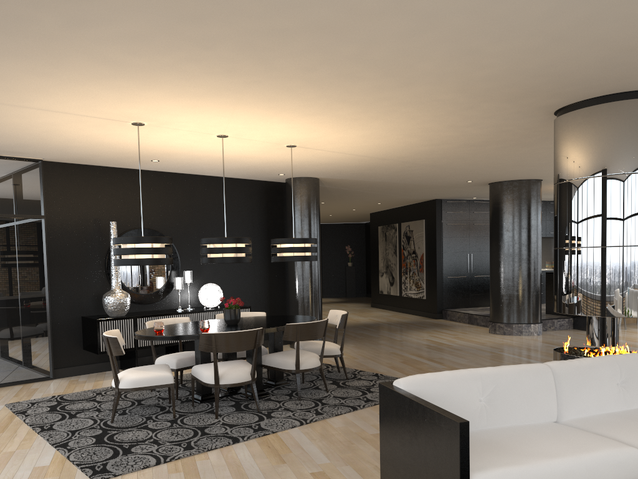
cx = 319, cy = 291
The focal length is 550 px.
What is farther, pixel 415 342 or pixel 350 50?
pixel 415 342

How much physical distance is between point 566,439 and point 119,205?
6414 mm

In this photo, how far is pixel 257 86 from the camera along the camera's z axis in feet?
13.5

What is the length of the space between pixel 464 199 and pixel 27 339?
9.49 m

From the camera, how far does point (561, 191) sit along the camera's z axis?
496 centimetres

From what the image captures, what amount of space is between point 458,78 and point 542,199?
10.0 metres

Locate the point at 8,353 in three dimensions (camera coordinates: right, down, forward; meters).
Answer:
(-3.74, 0.74, 6.62)

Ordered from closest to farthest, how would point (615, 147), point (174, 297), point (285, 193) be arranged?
point (615, 147) < point (174, 297) < point (285, 193)

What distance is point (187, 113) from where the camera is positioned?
4.81 metres

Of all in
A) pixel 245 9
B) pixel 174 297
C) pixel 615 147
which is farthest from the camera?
pixel 174 297

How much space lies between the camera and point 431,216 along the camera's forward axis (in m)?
12.6

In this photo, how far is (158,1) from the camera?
274 cm

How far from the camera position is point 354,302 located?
1809 centimetres

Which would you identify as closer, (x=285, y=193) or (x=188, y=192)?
(x=188, y=192)

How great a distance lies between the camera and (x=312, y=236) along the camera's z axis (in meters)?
8.77

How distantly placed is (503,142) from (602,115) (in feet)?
6.02

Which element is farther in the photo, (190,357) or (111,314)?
(111,314)

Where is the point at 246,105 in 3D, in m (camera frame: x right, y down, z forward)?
(-0.61, -1.56, 4.62)

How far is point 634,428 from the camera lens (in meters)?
2.91

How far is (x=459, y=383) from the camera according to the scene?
2.98m

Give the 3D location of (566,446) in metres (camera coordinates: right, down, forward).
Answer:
(1.19, 0.74, 2.64)

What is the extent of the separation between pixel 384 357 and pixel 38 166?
5.19 meters

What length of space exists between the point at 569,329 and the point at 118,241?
862 centimetres
